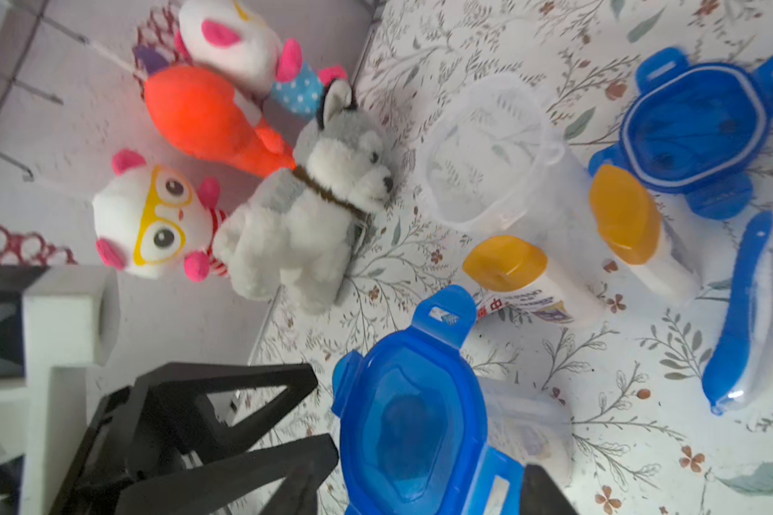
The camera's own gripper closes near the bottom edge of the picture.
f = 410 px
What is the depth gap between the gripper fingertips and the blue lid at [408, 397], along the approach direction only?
7.9 cm
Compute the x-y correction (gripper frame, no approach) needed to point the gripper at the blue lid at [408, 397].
left 0.6 cm, down 5.1 cm
